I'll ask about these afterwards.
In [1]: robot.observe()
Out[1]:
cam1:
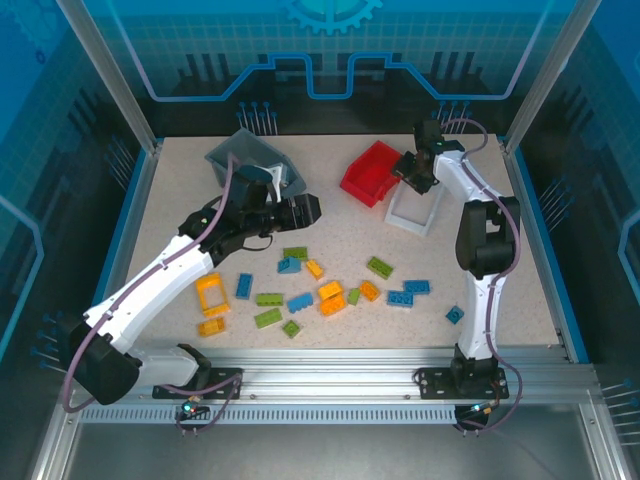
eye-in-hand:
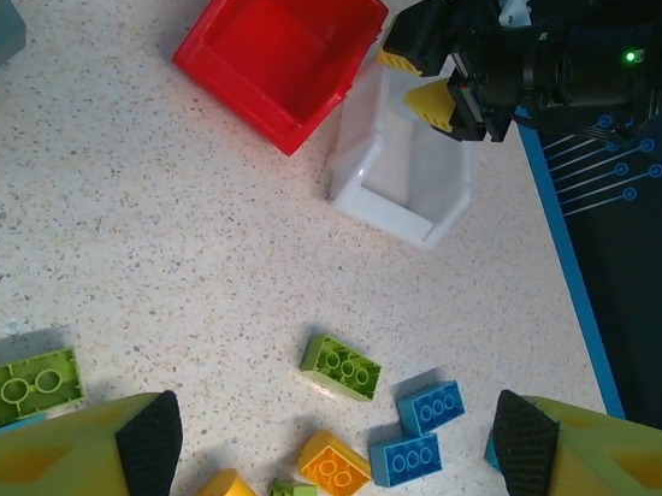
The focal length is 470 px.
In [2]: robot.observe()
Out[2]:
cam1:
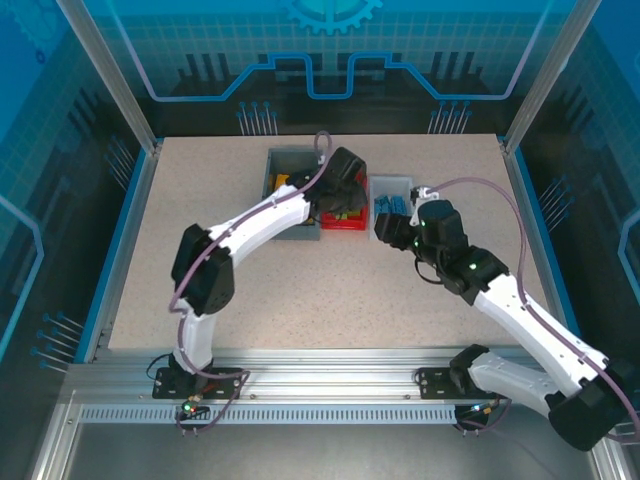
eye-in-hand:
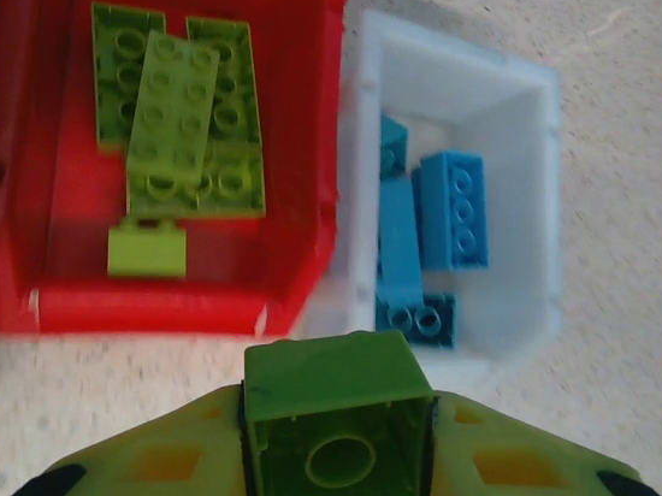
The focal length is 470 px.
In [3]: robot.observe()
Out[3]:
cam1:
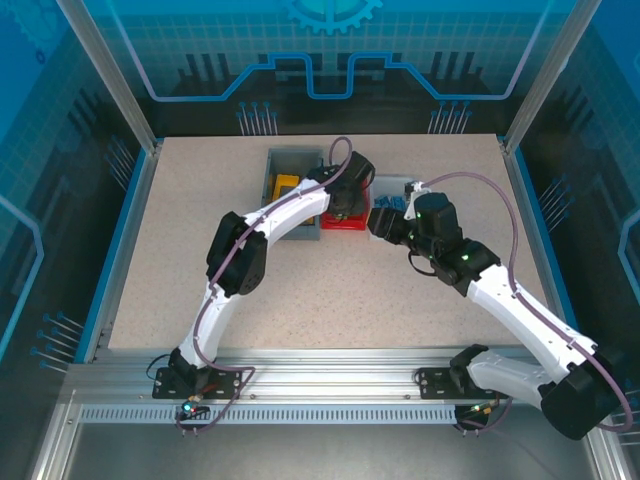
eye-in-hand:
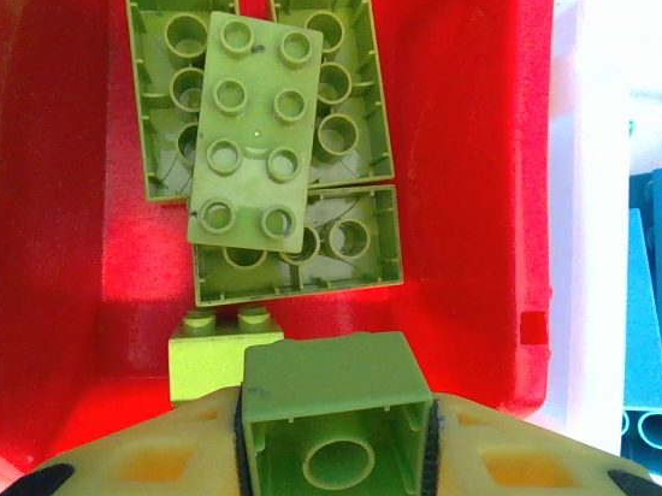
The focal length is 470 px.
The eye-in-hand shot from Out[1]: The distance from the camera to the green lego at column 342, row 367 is 39.1 centimeters.
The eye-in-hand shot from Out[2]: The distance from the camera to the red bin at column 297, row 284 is 19.9 centimeters.
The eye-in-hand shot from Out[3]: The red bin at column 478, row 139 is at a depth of 11.3 centimeters.
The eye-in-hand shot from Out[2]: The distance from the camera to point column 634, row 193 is 39.8 centimeters.
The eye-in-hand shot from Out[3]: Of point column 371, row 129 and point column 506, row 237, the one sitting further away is point column 371, row 129.
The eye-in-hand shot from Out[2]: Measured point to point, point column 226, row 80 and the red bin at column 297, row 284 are 11.0 centimeters apart.
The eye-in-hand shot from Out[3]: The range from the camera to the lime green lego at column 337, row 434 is 8.5 centimeters.
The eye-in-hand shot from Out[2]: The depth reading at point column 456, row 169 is 25.3 centimeters.
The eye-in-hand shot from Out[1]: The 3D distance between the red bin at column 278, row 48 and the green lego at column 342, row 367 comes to 30.9 centimeters.
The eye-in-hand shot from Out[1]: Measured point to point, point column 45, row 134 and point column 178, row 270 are 12.9 centimeters apart.
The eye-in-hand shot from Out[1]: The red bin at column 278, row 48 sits 45.8 centimeters from the camera.
